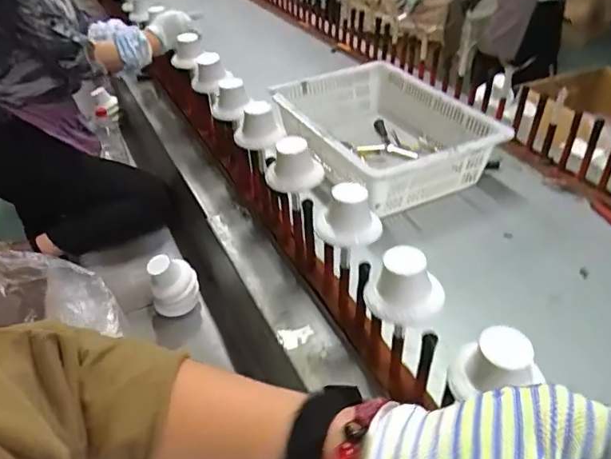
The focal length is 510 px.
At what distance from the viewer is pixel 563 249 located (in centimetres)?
101.9

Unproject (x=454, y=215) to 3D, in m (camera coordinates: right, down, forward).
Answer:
(0.313, -0.029, 1.079)

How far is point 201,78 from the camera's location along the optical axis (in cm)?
118.7

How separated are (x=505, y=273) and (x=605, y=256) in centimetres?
20.8

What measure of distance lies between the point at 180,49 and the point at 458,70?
797 millimetres

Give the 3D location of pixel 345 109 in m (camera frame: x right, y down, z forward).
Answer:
(0.116, -0.350, 1.496)

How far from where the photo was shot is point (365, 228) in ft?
2.355

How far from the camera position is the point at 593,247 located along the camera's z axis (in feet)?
3.343

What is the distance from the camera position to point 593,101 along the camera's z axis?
194.8cm

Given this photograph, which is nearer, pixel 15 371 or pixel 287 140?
pixel 15 371

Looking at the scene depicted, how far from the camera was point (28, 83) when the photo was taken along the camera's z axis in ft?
4.118

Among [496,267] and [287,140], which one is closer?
[287,140]

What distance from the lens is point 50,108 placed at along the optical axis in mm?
1322

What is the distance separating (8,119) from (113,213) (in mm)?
325

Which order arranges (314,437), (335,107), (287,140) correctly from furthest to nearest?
1. (335,107)
2. (287,140)
3. (314,437)

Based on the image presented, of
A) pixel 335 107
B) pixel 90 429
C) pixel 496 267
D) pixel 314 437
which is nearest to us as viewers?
pixel 314 437

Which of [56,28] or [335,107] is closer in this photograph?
[56,28]

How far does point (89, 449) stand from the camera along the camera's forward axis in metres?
0.289

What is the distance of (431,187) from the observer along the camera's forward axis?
3.647 ft

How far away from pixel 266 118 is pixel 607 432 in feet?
2.714

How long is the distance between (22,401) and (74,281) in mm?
714

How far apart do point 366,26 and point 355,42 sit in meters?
0.076

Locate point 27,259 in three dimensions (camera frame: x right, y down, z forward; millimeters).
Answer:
(-515, 55, 943)
